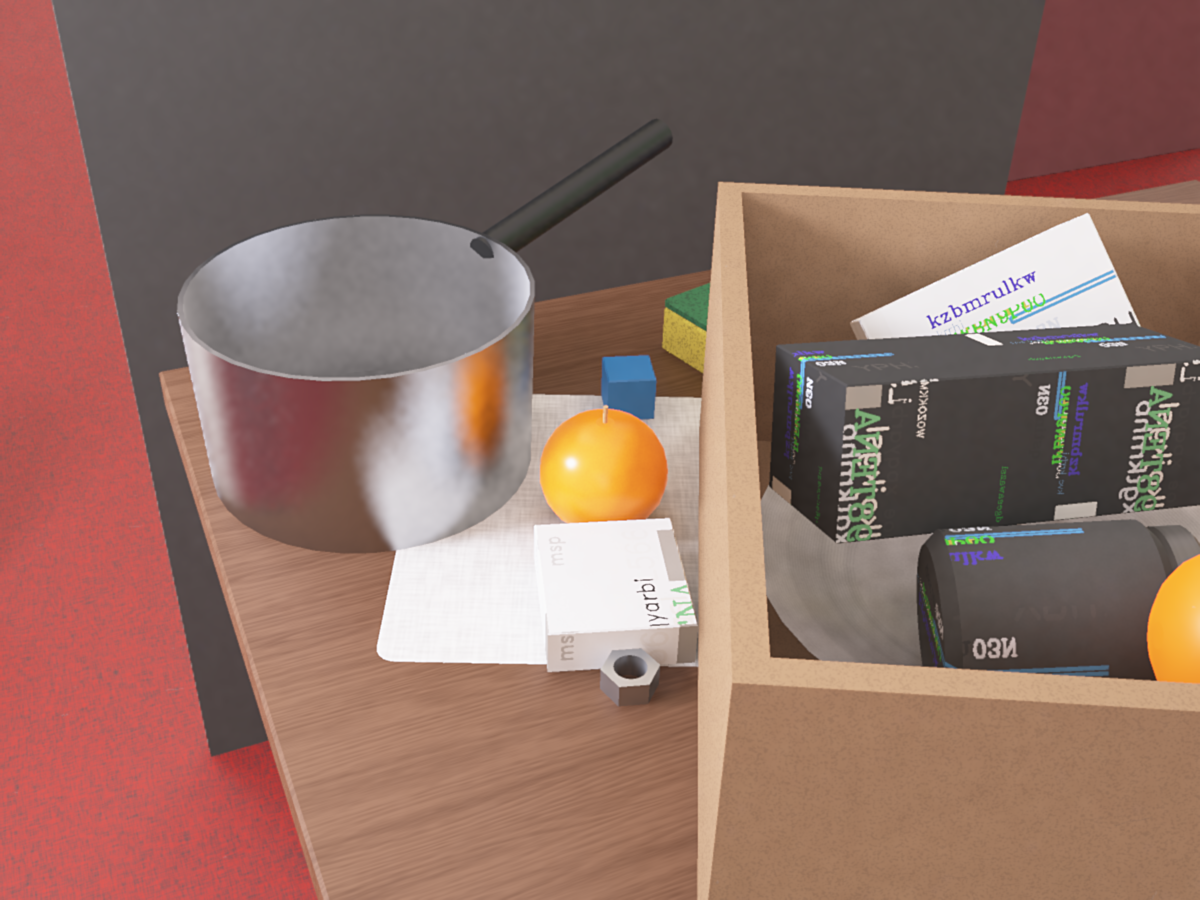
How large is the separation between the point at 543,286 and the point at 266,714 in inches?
28.19

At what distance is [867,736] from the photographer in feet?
1.413

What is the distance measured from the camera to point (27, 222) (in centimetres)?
252.1

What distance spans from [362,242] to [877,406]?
41.1 centimetres

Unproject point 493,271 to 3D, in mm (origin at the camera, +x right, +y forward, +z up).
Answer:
(-66, 815, 110)

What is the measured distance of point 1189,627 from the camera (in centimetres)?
46.5

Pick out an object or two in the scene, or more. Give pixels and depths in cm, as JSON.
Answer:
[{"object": "box", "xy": [613, 593], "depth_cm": 67.3}, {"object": "pot", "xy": [376, 321], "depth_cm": 87.0}]

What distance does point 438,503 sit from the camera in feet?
2.402

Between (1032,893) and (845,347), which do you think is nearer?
(1032,893)

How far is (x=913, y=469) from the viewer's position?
56.1 centimetres

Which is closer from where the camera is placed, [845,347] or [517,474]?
[845,347]

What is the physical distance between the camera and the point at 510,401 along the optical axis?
741 mm

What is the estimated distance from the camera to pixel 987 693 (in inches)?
16.51

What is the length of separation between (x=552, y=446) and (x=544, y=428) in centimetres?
11.3

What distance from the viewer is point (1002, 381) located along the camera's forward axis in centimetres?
56.0

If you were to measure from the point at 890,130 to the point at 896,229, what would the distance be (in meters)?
0.656

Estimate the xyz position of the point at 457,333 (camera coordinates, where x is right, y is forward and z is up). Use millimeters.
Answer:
(-93, 862, 76)

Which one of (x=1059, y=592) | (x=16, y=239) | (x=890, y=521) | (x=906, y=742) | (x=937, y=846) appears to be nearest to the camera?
(x=906, y=742)
